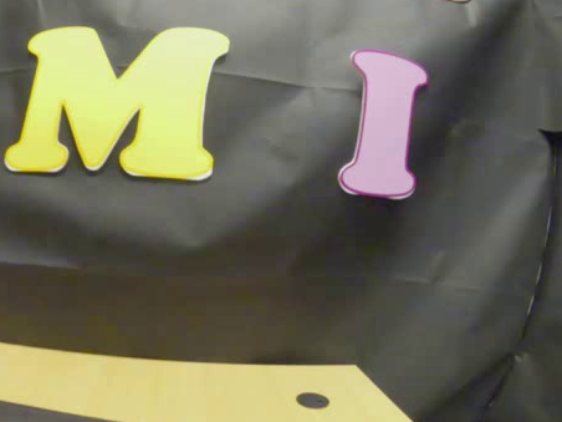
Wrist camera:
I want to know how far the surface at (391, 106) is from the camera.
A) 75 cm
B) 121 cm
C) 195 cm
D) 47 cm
A) 75 cm
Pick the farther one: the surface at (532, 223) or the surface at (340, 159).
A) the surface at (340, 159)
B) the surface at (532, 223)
B) the surface at (532, 223)
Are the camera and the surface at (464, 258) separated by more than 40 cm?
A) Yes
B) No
A) Yes
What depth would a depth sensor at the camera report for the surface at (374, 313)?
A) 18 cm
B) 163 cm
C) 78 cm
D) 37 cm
C) 78 cm
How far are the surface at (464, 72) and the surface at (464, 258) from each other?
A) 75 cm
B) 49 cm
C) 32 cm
B) 49 cm
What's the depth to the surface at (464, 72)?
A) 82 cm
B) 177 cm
A) 82 cm
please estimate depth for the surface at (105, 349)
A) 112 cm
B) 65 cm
B) 65 cm
